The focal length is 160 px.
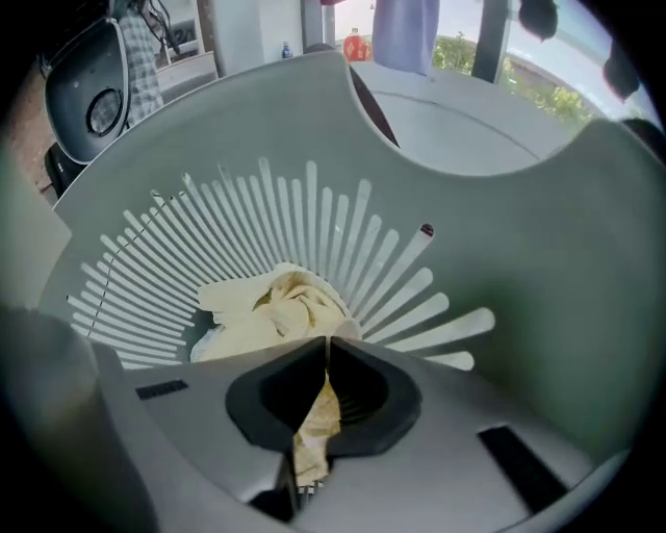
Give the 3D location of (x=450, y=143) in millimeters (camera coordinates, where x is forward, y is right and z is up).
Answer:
(265, 286, 284)

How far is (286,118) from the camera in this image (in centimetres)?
7.2

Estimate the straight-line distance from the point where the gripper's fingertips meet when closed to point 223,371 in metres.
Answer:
0.067

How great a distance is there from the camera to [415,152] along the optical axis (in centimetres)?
34.5

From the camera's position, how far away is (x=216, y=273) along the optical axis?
200 millimetres

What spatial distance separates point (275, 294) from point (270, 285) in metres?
0.013

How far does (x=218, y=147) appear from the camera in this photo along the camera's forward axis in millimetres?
89

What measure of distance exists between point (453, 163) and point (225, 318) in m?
0.568

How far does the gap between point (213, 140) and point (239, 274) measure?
175mm

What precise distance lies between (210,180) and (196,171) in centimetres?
2.7

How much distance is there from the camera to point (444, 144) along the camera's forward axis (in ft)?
0.903

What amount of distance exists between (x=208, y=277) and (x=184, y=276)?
0.035 metres

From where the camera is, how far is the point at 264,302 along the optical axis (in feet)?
0.666

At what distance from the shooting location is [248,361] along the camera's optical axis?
0.064 meters

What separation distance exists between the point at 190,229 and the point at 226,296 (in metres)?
0.106

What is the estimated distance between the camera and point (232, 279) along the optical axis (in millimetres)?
214

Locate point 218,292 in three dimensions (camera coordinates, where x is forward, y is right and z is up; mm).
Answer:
(206, -169, -45)

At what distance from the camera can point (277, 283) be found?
0.204m

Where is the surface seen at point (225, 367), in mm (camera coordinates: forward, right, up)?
(55, -47, -47)
